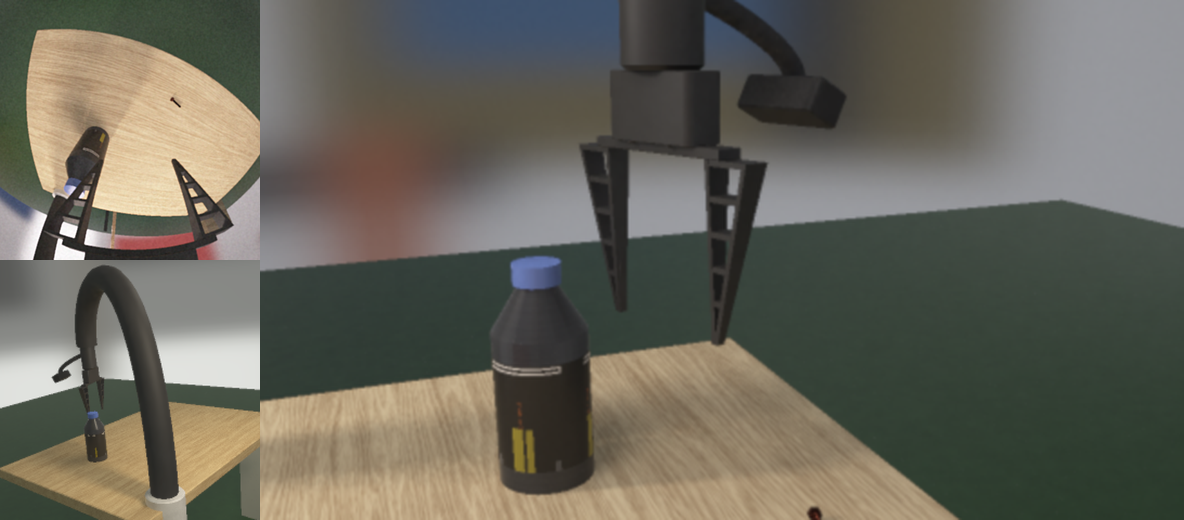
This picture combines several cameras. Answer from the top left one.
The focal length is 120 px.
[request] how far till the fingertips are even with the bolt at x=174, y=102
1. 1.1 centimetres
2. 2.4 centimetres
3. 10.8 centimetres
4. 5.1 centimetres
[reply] 3. 10.8 centimetres
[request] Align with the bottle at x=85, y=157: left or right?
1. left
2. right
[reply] 1. left
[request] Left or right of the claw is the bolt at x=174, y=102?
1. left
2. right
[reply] 2. right
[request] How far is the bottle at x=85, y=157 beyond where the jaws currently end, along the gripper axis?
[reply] 1.5 centimetres
